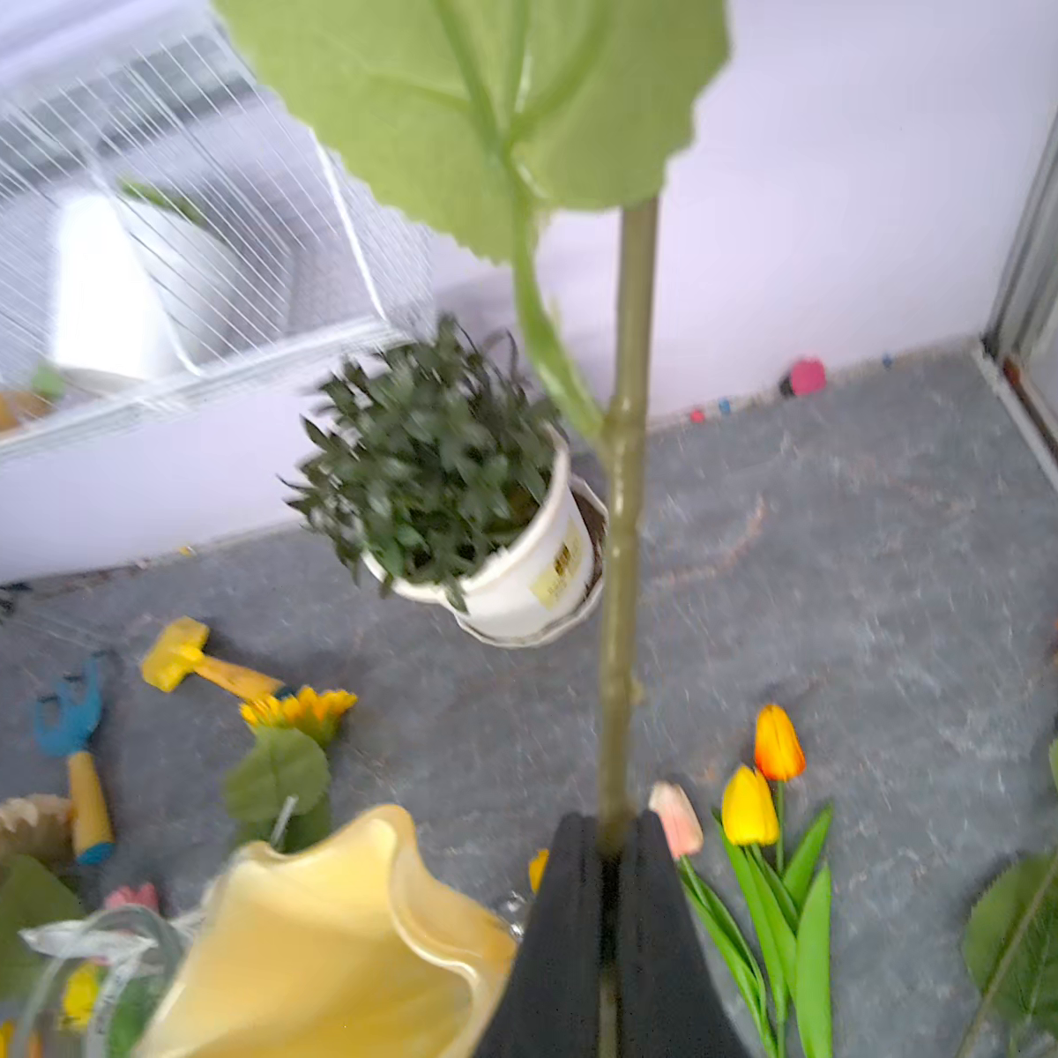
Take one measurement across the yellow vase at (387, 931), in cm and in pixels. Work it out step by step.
Actual size ≈ 12.7 cm
Edges: (202, 931), (507, 931)
Apparent size = 507 − 202 = 305 px
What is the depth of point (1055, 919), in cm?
34.4
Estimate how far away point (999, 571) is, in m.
0.453
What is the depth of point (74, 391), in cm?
33.4
